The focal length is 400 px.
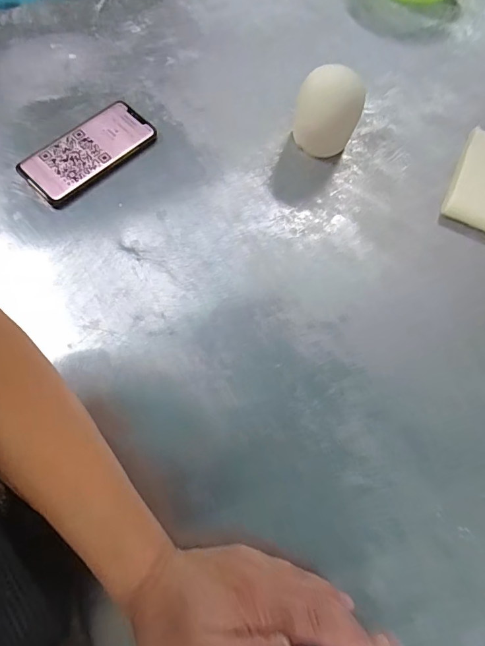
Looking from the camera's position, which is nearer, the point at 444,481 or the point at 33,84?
the point at 444,481

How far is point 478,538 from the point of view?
1.195 ft

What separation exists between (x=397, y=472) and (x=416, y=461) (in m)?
0.021

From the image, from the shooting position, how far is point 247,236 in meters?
0.453

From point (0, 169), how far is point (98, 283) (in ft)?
0.652

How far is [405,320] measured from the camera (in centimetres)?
42.9

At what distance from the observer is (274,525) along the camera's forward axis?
358 millimetres

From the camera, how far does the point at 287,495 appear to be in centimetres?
36.6

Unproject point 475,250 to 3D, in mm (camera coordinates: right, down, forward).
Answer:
(263, -84, 462)

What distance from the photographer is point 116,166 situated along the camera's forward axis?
471mm

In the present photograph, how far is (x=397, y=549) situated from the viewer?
358 mm

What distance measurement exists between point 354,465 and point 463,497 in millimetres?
100

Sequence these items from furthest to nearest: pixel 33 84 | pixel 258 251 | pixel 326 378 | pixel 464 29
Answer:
1. pixel 464 29
2. pixel 33 84
3. pixel 258 251
4. pixel 326 378

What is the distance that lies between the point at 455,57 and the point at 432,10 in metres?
0.100

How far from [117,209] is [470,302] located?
0.407 meters

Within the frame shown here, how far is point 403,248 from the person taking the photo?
45.8 centimetres

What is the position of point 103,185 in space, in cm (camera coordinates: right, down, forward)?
(-16.4, -16.3, 46.4)

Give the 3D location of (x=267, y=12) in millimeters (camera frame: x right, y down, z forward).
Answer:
(37, -462, 582)

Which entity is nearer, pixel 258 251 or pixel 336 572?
pixel 336 572

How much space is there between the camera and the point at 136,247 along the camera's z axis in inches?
17.30

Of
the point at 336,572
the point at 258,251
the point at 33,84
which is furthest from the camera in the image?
the point at 33,84

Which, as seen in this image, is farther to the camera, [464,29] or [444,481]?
[464,29]

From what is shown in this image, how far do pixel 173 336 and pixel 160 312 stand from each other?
31mm
